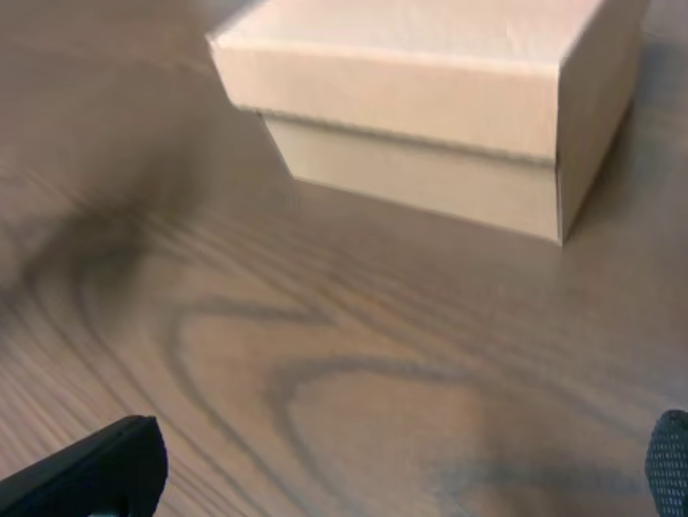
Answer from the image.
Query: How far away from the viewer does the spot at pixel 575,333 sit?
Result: 23 centimeters
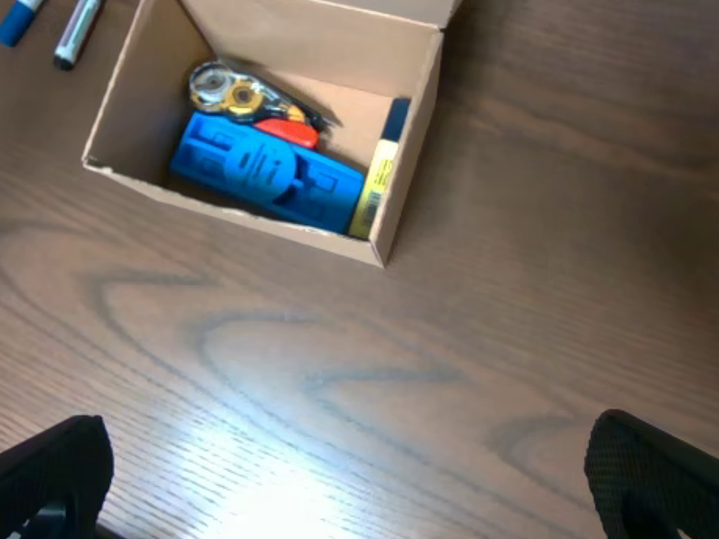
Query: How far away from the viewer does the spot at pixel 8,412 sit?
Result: 39 centimeters
